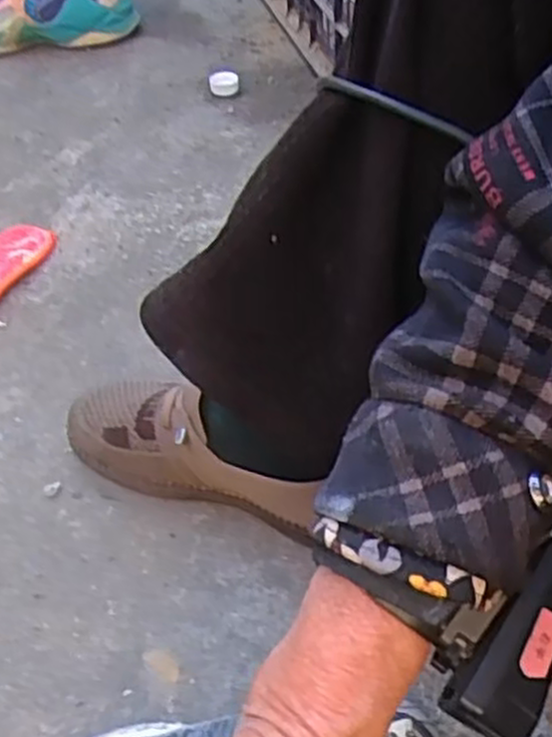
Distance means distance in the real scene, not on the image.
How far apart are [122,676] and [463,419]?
29.1cm

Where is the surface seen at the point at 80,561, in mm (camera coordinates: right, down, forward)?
(-122, 121, 492)

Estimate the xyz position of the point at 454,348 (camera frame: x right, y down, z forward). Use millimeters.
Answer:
(57, -6, 249)

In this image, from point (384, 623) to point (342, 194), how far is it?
185mm

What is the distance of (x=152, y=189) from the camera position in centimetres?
74.0

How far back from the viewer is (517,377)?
0.24 meters

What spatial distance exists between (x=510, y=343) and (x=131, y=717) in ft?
1.01

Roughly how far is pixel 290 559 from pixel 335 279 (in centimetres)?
20.0

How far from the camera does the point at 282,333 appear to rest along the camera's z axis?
1.258 feet

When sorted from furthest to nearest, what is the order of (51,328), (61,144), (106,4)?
1. (106,4)
2. (61,144)
3. (51,328)

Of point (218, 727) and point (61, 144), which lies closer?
point (218, 727)

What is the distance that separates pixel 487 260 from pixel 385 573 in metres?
0.10

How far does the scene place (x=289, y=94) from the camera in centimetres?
83.7

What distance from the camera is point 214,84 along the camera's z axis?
84.0cm

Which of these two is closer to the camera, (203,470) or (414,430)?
(414,430)

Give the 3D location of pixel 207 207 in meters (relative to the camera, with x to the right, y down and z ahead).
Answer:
(-0.060, -0.142, 0.716)

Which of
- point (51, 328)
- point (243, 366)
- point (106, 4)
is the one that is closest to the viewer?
point (243, 366)

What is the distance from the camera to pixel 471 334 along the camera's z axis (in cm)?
24.6

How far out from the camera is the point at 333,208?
1.145ft

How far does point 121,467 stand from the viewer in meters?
0.51

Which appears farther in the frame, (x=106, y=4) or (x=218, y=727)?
(x=106, y=4)

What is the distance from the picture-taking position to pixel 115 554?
494mm

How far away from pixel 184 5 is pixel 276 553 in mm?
735
